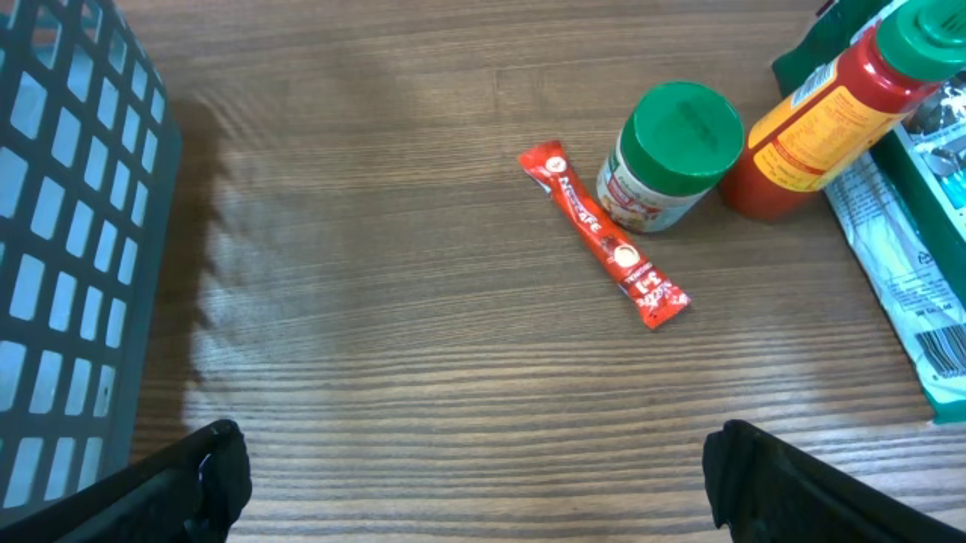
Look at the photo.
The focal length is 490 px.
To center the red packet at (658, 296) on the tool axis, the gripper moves 0.116 metres to the right and 0.084 metres down.
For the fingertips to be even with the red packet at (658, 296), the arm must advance 0.214 metres.
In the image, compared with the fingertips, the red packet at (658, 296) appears higher.
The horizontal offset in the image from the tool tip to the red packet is 0.116 metres to the right.
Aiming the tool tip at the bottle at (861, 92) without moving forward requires 0.192 metres to the right and 0.046 metres up.
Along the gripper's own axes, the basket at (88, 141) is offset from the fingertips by 0.197 metres to the left, 0.025 metres up and 0.174 metres forward.
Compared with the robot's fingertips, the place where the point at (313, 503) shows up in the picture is lower.
